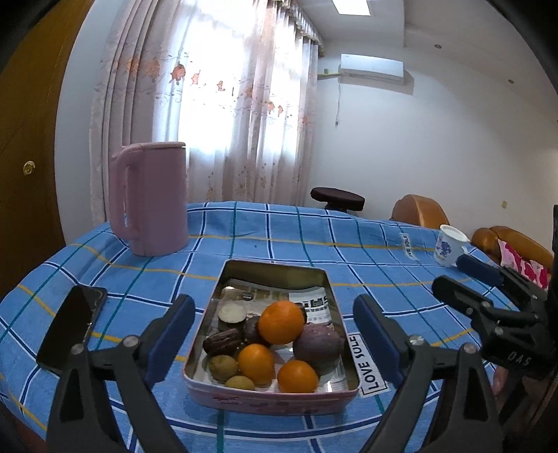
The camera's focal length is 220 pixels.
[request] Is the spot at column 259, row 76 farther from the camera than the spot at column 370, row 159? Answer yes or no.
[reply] No
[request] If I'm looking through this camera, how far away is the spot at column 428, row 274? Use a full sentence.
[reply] The camera sees the spot at column 428, row 274 at a depth of 16 inches.
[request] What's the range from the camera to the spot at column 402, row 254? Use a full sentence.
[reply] The spot at column 402, row 254 is at a depth of 19 inches.
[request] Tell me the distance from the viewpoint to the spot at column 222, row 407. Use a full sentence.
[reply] In this image, the depth of the spot at column 222, row 407 is roughly 5 inches.
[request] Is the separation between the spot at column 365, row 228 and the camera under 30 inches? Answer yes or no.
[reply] Yes
